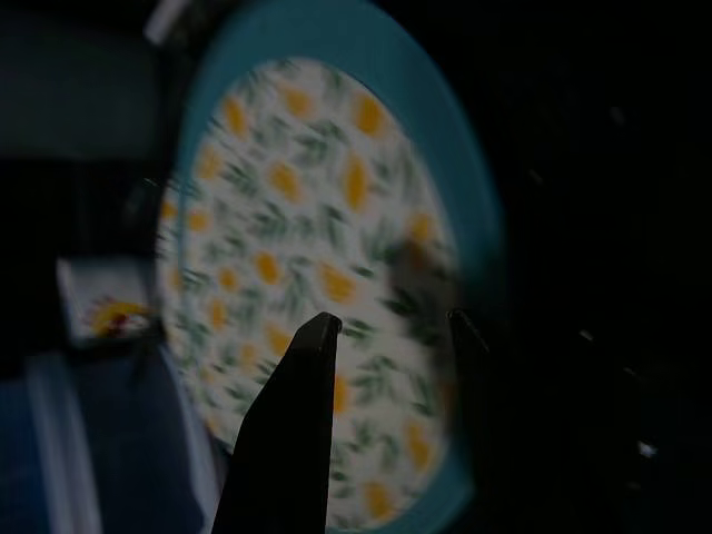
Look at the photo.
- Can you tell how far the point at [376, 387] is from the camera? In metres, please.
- roughly 0.156 m
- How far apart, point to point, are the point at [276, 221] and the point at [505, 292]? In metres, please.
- roughly 0.116 m
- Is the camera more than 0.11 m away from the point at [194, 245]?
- yep
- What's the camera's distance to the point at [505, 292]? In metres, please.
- roughly 0.108 m
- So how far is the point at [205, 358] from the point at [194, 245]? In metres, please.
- roughly 0.064 m
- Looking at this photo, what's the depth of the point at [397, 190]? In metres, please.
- roughly 0.135 m
